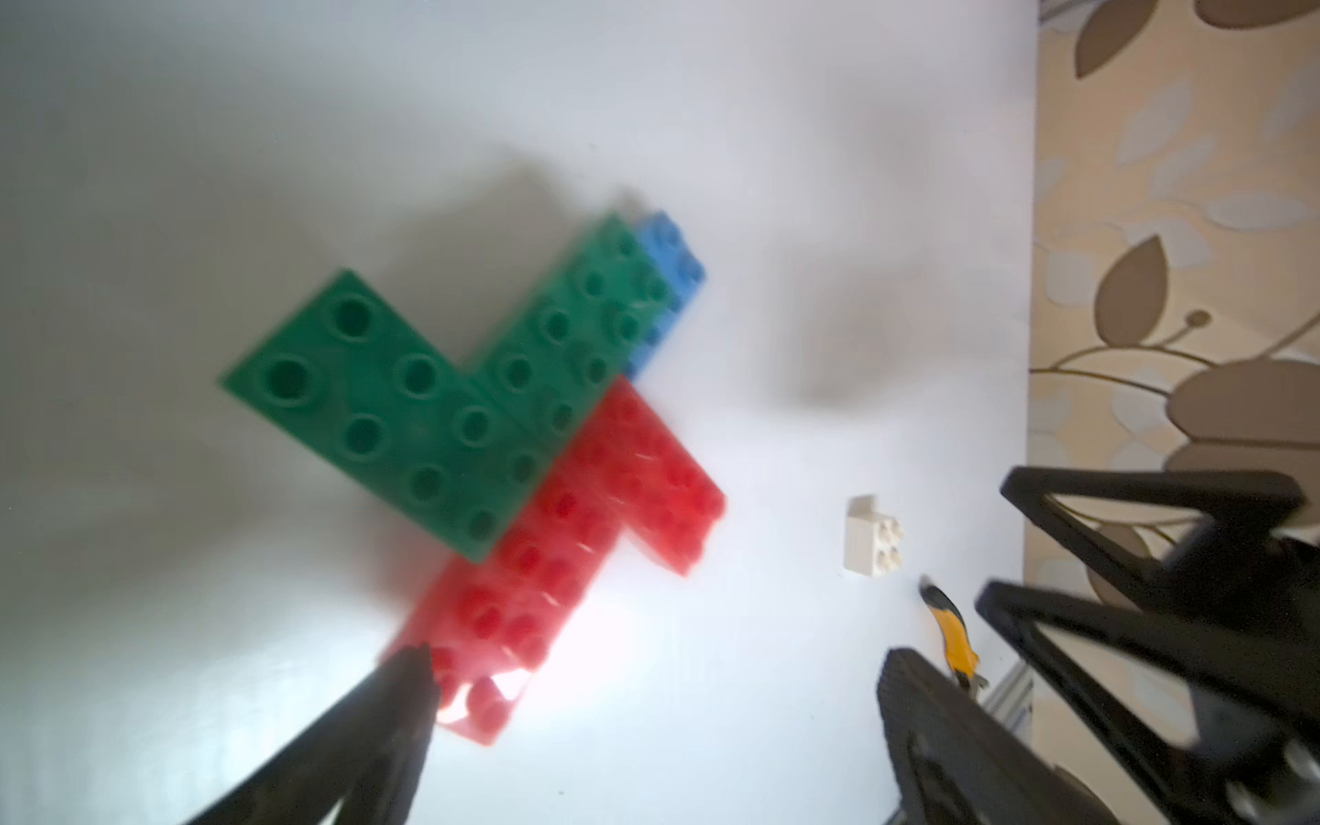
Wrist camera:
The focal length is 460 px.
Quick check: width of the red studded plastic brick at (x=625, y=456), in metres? ~0.030 metres.
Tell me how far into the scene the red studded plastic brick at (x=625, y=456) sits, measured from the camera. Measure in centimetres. ~14.1 centimetres.
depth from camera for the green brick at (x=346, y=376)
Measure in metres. ~0.094 metres.
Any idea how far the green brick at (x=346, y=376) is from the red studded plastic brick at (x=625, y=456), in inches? ~2.9 inches.
